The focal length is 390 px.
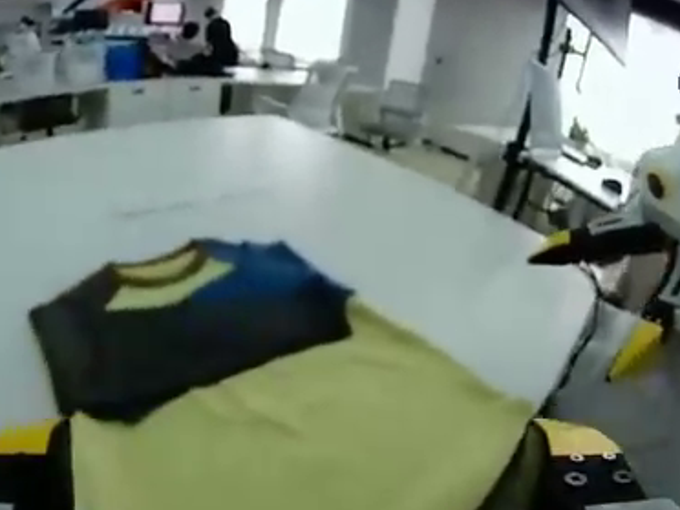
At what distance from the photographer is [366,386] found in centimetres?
33.9

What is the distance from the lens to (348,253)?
55.4cm

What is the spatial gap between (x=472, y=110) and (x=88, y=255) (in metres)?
4.992

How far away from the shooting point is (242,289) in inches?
16.57

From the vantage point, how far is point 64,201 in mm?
525

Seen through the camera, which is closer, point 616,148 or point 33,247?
point 33,247

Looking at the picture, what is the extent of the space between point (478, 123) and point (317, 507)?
16.653 feet

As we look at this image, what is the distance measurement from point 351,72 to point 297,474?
8.531 ft

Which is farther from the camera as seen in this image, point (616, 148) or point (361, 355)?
point (616, 148)

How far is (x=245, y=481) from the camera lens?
233 millimetres

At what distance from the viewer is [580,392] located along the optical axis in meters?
0.368

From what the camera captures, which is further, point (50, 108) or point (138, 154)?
point (50, 108)

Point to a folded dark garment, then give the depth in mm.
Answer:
(191, 324), 356 mm

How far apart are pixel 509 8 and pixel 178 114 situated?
13.696 feet

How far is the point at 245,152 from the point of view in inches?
35.29

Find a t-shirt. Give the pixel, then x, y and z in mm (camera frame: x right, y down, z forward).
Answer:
(280, 503), at (-36, 170, 224)

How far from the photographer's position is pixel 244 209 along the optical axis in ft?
2.026

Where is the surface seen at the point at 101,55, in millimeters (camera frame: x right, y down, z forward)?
(-1453, -1276, 1853)

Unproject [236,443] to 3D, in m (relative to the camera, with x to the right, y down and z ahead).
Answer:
(-0.075, 0.142, 0.259)
